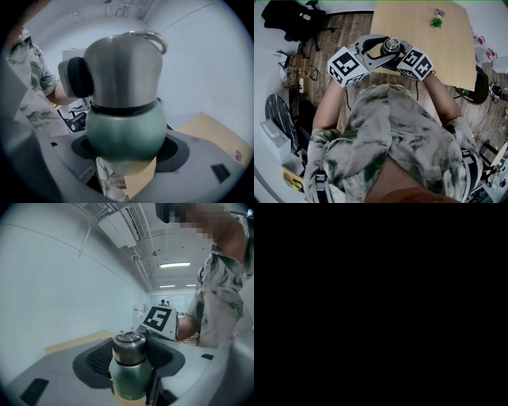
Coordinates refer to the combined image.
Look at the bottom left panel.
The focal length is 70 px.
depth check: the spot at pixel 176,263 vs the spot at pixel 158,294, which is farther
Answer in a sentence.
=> Seen from the camera, of the spot at pixel 176,263 and the spot at pixel 158,294 the further one is the spot at pixel 158,294.
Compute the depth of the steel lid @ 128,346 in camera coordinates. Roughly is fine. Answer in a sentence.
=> The camera sees the steel lid @ 128,346 at a depth of 8 cm.
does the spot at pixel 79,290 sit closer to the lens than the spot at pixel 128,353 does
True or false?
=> false
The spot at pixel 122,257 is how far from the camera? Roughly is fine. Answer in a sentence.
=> From the lens, the spot at pixel 122,257 is about 218 cm away.
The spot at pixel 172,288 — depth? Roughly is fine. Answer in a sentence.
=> From where the picture was taken, the spot at pixel 172,288 is about 551 cm away.
